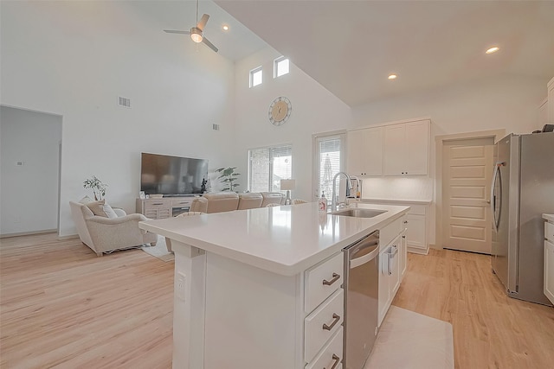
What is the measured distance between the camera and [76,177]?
4.71 meters

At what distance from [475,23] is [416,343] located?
3224mm

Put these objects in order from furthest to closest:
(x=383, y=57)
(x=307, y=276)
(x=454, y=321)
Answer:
(x=383, y=57)
(x=454, y=321)
(x=307, y=276)

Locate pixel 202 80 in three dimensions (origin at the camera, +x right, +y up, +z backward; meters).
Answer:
(-2.36, 3.27, -7.04)

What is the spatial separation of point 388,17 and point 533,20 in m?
1.50

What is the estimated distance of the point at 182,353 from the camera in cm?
115

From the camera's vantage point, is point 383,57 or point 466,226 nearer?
point 383,57

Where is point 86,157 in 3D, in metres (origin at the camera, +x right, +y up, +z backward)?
(-4.15, 0.58, -4.86)

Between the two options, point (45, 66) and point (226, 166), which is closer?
point (45, 66)

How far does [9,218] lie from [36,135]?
189 centimetres

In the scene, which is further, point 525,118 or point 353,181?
point 525,118

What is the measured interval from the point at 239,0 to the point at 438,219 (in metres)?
4.62

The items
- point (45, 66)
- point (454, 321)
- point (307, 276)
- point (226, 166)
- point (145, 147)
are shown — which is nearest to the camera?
point (307, 276)

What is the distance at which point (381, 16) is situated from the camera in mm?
2363

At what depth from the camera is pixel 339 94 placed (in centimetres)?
450

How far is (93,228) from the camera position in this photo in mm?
3443

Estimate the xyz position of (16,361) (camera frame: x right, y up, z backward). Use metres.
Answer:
(-1.68, -1.15, -1.44)

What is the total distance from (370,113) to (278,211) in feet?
13.1

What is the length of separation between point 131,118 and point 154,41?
227cm

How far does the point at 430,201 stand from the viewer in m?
3.92

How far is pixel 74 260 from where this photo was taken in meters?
3.35

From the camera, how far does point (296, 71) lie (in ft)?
20.8

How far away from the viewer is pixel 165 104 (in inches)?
245
